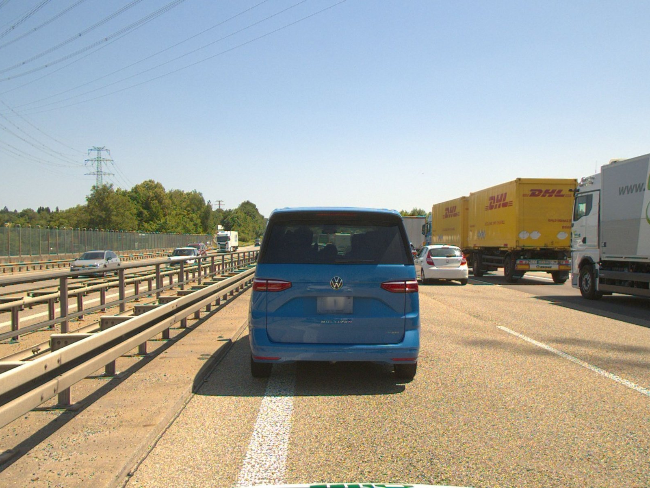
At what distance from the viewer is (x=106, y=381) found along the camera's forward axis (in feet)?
22.0

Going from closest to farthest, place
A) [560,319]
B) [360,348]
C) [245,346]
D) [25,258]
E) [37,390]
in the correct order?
[37,390] → [360,348] → [245,346] → [560,319] → [25,258]

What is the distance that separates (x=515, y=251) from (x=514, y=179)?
9.34ft

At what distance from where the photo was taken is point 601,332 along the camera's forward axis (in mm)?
11580

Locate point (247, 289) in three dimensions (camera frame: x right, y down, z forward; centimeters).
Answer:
(-237, 133, 2018)

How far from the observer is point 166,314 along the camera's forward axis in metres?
7.89

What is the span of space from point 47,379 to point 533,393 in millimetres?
4709

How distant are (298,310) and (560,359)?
4031mm

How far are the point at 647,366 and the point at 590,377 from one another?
126 cm

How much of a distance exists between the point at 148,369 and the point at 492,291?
1613 centimetres

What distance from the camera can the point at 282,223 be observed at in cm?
689

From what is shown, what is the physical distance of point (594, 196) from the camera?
748 inches

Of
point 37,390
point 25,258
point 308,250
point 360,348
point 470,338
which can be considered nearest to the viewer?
point 37,390

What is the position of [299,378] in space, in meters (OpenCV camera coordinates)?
(-0.28, 1.38, 7.07)

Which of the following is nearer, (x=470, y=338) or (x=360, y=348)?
(x=360, y=348)

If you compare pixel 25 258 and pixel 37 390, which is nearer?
pixel 37 390

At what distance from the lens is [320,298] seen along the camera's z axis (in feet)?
22.4

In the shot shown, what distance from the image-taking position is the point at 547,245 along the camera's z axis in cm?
2631

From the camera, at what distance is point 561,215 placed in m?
26.3

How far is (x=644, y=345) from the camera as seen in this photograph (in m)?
10.0

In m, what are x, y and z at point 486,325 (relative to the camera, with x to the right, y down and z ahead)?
(3.02, 1.46, 12.29)

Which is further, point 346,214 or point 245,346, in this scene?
point 245,346

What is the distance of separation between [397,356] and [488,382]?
121cm
